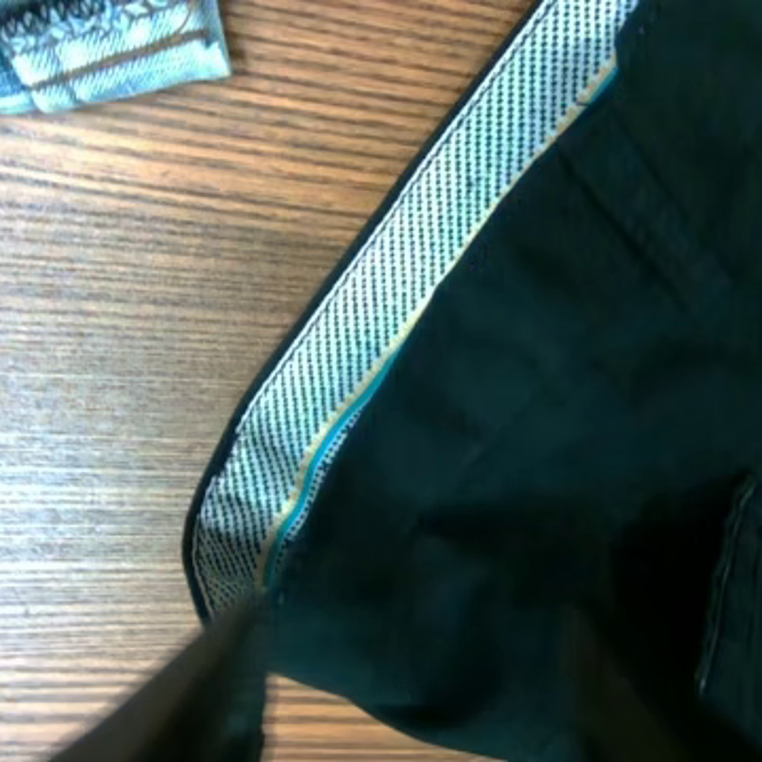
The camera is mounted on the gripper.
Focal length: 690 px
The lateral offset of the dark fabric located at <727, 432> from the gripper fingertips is 0.075 meters to the right.
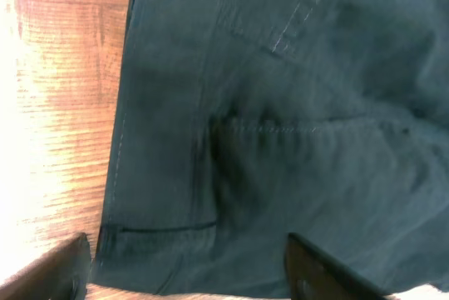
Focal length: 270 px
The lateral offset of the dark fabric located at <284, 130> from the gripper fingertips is 0.069 meters to the right.
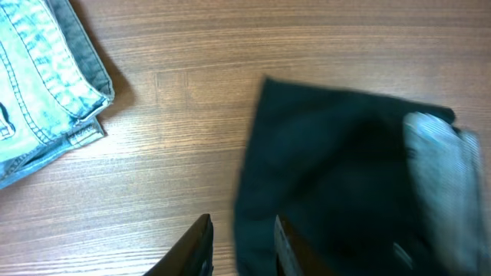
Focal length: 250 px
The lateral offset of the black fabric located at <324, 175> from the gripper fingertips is 0.105 meters to the right.
